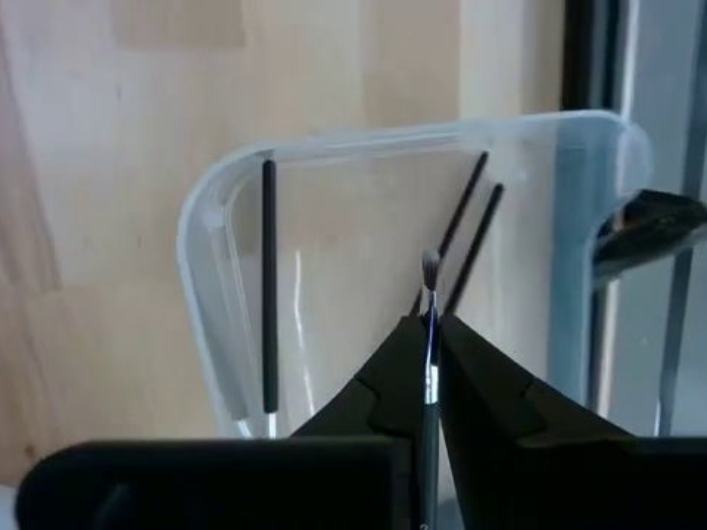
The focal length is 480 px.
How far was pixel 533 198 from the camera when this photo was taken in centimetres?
22.7

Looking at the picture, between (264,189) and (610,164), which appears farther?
(610,164)

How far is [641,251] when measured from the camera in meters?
0.21

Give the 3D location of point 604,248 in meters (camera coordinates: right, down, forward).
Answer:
(0.119, -0.008, 0.217)

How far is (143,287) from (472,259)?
14.0cm

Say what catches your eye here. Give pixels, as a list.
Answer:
- clear plastic tray (220, 221)

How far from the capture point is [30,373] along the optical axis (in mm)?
192

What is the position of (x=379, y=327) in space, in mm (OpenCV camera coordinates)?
(12, 28, 219)

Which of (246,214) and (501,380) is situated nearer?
(501,380)

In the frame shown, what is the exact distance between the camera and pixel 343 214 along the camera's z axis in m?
0.20

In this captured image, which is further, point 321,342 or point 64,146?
point 321,342

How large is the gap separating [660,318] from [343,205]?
21.6 cm

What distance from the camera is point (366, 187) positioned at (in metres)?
0.20

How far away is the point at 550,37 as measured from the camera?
0.21 meters

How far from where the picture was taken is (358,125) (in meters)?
0.20

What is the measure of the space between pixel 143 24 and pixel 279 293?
10.9 cm

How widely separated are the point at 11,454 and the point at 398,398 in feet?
0.65

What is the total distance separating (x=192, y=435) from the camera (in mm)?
213
